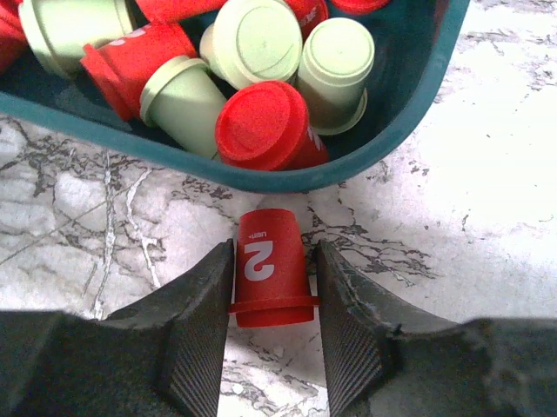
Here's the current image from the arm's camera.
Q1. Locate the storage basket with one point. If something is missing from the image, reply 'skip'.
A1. column 366, row 157

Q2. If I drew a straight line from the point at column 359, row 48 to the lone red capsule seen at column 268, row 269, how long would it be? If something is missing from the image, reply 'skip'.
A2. 8.4cm

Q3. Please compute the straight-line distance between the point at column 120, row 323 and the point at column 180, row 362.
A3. 1.4cm

